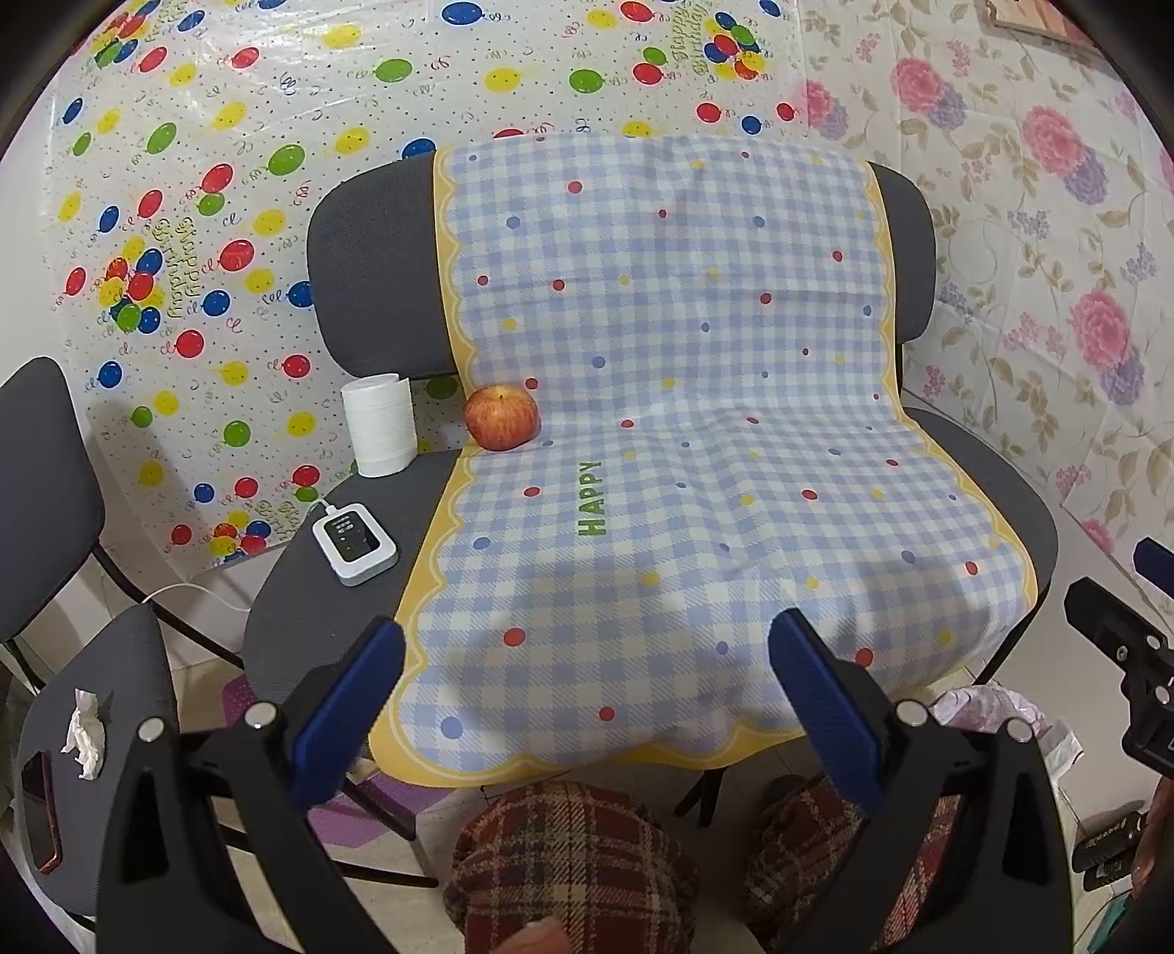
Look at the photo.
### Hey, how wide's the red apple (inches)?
~3.2 inches

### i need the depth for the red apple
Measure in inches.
~18.9 inches

